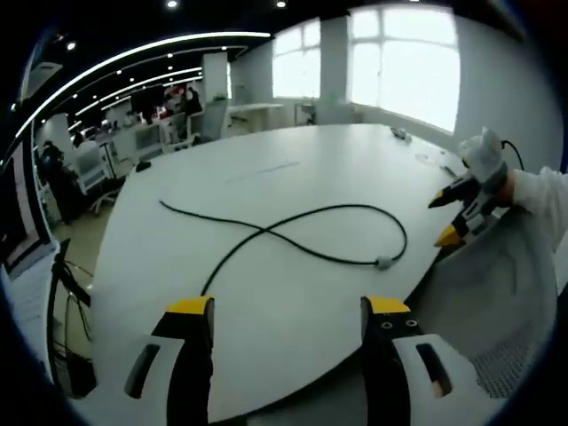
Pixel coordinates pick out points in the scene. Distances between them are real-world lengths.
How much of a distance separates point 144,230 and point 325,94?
313.0cm

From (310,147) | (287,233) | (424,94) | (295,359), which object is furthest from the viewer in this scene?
(424,94)

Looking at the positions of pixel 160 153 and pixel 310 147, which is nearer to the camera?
pixel 310 147

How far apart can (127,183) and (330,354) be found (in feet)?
3.216

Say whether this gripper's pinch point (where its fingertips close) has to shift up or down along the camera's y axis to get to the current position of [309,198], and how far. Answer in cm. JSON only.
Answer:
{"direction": "up", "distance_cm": 10.2}

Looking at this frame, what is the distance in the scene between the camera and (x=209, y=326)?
0.285ft

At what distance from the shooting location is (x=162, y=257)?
0.325 metres

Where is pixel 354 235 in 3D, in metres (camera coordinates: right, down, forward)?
(0.145, 0.045, 0.383)

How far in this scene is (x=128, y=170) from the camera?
2.431 m

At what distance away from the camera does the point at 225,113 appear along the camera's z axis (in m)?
1.104

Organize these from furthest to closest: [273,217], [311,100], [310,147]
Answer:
[311,100]
[310,147]
[273,217]

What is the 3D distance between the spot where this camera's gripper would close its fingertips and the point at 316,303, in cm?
17.2

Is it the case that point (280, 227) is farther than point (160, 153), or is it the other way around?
point (160, 153)

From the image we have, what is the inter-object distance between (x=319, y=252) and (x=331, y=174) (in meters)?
0.356

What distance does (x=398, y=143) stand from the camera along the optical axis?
109.2 centimetres

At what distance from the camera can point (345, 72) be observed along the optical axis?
2079 millimetres

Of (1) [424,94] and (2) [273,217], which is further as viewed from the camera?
(1) [424,94]

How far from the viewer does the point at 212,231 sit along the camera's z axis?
0.396m

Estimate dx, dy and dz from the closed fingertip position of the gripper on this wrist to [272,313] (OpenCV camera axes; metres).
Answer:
(-0.024, 0.088, 0.136)

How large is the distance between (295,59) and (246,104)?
8.136ft

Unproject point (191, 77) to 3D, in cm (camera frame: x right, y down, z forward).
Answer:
(-295.3, -423.2, 407.9)

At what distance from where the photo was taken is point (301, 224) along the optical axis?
41.3 centimetres

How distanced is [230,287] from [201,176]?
0.479 metres

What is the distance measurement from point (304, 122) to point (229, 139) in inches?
95.37

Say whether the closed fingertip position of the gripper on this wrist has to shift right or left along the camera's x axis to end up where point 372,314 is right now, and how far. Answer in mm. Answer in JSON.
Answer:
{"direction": "right", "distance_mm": 43}

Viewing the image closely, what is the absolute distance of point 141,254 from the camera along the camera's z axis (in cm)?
32.6

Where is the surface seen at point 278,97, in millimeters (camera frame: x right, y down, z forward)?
(-194, -2608, 3584)
